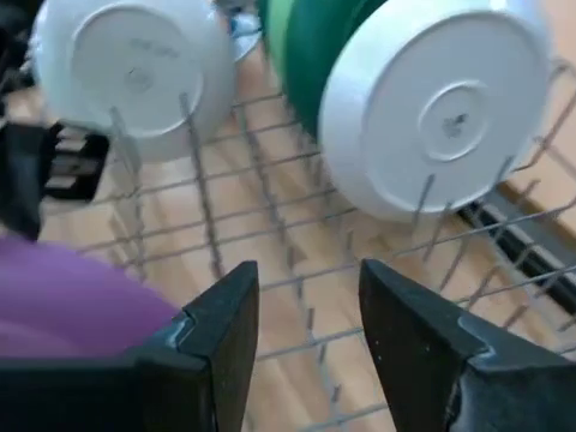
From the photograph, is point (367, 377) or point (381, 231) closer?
point (367, 377)

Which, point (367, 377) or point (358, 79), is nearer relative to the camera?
point (358, 79)

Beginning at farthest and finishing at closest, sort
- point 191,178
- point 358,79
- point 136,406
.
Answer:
point 191,178
point 358,79
point 136,406

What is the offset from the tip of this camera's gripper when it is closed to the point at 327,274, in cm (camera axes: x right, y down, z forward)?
(3.5, 4.5, 32.1)

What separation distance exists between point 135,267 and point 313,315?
0.207m

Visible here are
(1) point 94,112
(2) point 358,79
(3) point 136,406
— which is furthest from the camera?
(1) point 94,112

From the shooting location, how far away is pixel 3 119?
22.6cm

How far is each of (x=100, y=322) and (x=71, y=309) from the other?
0.014m

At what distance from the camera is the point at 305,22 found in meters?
0.356

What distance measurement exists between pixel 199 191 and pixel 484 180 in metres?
0.330

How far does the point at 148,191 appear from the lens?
0.507 meters

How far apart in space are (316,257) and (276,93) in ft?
1.036

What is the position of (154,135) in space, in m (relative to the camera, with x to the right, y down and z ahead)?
(-0.155, -0.094, 0.451)

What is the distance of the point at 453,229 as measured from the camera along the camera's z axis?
1.513 feet

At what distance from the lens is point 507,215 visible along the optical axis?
46.5 cm

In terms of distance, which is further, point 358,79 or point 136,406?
point 358,79

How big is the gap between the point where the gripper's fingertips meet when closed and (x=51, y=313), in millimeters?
134

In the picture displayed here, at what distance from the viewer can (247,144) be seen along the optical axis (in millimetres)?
561

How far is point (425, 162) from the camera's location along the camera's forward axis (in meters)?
0.353

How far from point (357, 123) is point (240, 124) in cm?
30.8

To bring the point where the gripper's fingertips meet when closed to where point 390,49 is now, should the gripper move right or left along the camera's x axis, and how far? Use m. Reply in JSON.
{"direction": "right", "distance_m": 0.069}

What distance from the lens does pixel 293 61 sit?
0.372 m

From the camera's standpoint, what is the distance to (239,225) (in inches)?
18.73

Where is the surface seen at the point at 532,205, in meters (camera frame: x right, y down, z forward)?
(0.295, -0.012, 0.479)

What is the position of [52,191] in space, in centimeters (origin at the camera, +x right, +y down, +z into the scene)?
(-16.3, -1.7, 26.7)

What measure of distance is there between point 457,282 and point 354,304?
114mm

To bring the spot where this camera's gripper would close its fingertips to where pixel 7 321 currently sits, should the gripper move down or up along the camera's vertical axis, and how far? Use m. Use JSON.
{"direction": "down", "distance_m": 0.029}
